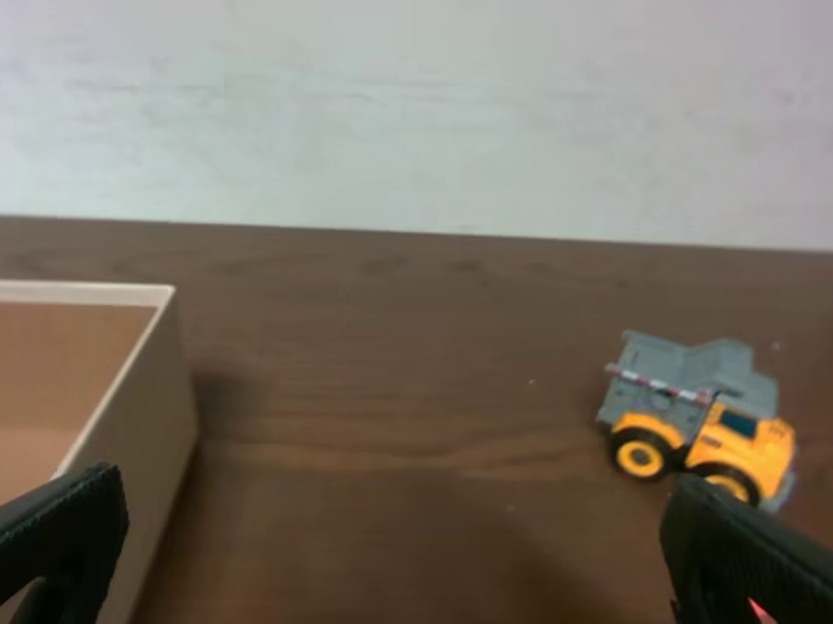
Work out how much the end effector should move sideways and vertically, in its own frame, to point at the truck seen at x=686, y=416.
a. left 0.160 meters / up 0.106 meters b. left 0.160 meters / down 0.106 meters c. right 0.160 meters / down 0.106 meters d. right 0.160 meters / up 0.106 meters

c

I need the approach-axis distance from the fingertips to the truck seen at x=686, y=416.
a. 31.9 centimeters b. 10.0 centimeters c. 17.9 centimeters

c

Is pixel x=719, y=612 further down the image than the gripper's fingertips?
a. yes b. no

a

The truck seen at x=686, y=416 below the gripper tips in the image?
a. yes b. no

b

